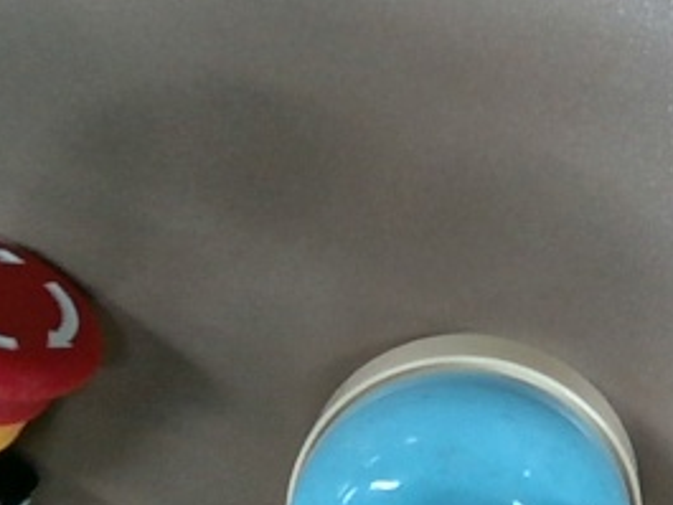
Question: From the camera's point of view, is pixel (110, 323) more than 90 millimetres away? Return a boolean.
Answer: True

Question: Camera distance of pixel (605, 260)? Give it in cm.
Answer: 16.7 centimetres.

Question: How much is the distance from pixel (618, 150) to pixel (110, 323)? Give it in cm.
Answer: 9.7 centimetres.

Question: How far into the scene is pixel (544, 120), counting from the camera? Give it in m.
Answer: 0.165 metres.

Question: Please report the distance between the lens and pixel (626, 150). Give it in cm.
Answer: 16.3 centimetres.

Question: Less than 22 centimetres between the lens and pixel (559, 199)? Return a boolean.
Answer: True

